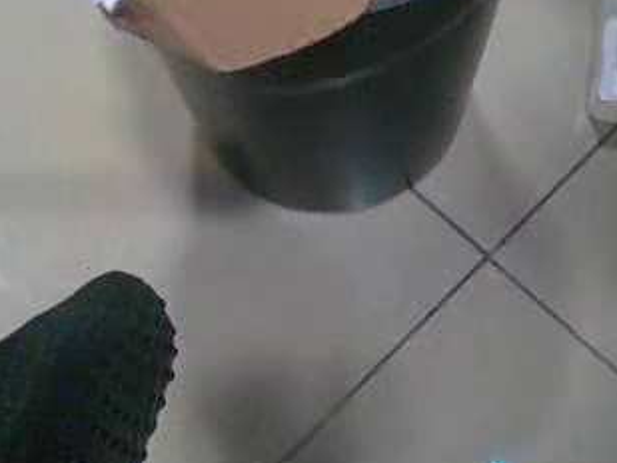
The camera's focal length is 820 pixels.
Operator: Measure the straight-line distance from point <572, 228> to point <384, 364>. (in cm)
Robot: 16.6 centimetres
Operator: I want to know how far point <604, 392> is from the camera. (in cm)
Robot: 53.0 centimetres
Operator: I'm wondering how far point <484, 270> is from point <88, 154>. (in cm)
Robot: 30.4 centimetres
Operator: In this picture, how far from the camera is point <484, 270> in cm?
Robot: 56.7 centimetres
